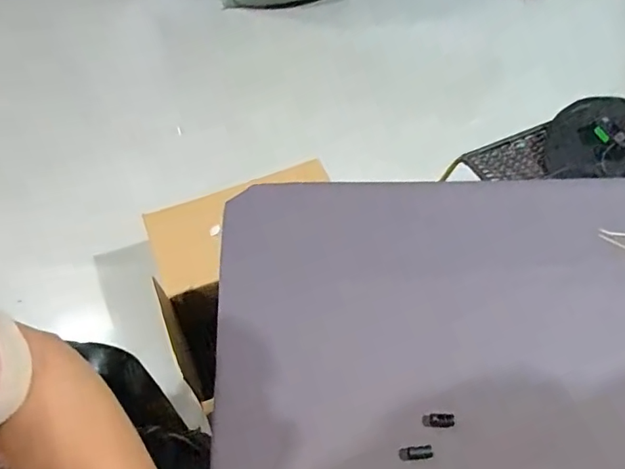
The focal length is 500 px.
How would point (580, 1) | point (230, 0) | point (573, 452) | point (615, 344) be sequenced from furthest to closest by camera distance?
point (580, 1) → point (230, 0) → point (615, 344) → point (573, 452)

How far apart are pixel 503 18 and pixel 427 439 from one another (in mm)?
1919

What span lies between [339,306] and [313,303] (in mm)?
25

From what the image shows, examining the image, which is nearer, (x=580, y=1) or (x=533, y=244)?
(x=533, y=244)

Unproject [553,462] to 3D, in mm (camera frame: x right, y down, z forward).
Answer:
(186, 176, 386)

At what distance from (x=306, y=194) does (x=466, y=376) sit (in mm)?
226

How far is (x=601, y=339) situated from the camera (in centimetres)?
45.5

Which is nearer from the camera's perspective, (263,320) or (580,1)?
(263,320)

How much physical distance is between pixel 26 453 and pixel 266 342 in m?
0.220

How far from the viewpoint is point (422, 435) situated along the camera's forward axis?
1.292 feet

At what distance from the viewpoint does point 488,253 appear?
467 millimetres

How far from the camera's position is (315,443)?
39.5 centimetres

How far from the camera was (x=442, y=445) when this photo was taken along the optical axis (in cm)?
38.9

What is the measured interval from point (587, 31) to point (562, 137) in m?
1.367

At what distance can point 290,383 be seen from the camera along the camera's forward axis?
1.540 feet

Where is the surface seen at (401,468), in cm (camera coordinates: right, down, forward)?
(6.8, 17.9, 38.4)

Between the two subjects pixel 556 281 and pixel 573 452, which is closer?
pixel 573 452

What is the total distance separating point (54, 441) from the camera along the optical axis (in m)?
0.285

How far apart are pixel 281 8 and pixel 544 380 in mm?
1806

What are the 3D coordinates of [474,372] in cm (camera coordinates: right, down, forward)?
(13.8, 11.7, 42.5)

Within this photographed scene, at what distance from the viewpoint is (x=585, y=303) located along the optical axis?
471 millimetres

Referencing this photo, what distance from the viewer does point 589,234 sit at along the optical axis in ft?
1.676

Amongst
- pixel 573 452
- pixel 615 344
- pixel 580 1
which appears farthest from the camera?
pixel 580 1
